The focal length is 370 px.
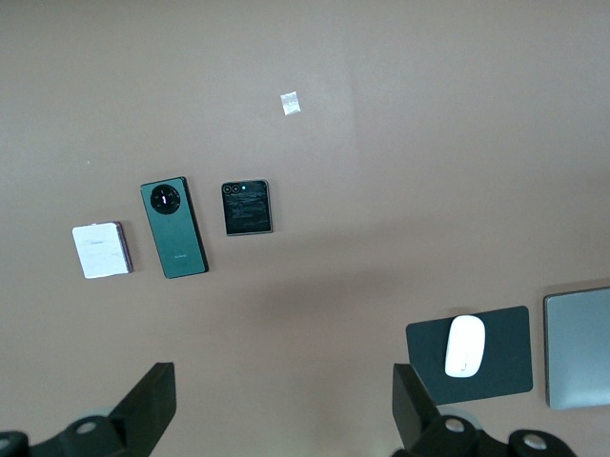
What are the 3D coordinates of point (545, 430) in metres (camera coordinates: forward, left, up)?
(0.658, -0.427, -0.356)

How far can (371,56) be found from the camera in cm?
53.6

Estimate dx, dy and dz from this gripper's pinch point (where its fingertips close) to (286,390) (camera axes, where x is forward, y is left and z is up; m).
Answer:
(0.483, 0.028, -0.216)

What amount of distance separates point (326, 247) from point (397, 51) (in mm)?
310

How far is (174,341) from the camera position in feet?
2.070

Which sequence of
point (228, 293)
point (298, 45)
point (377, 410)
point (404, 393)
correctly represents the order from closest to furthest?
1. point (404, 393)
2. point (298, 45)
3. point (228, 293)
4. point (377, 410)

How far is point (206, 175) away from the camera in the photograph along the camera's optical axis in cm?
57.5

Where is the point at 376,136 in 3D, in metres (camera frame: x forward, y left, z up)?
(0.559, -0.104, 0.146)

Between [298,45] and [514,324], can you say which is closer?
[298,45]

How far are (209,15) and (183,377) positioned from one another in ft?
1.915

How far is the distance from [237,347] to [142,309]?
173 mm

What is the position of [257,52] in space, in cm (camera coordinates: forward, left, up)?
(53.6, 7.3, 26.3)

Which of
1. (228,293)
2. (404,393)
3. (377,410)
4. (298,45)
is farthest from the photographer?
(377,410)

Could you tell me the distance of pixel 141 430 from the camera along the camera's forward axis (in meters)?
0.120

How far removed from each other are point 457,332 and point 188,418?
494 millimetres

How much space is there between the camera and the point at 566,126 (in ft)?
1.811

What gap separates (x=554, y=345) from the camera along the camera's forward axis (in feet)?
2.027

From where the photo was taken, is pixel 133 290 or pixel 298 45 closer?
pixel 298 45

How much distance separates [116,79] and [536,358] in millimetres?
815

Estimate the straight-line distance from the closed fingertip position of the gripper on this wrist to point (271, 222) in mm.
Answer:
428

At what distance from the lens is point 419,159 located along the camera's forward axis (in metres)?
0.565

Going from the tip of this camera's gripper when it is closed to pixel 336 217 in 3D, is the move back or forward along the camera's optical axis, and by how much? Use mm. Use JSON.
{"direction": "forward", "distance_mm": 421}

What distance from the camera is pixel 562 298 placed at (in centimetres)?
60.1

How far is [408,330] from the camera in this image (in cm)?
62.0

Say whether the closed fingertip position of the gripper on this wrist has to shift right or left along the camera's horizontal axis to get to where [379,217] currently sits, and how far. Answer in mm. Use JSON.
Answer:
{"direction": "right", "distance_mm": 124}

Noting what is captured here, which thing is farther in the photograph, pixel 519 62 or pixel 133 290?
pixel 133 290

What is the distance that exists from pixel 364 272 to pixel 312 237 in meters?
0.104
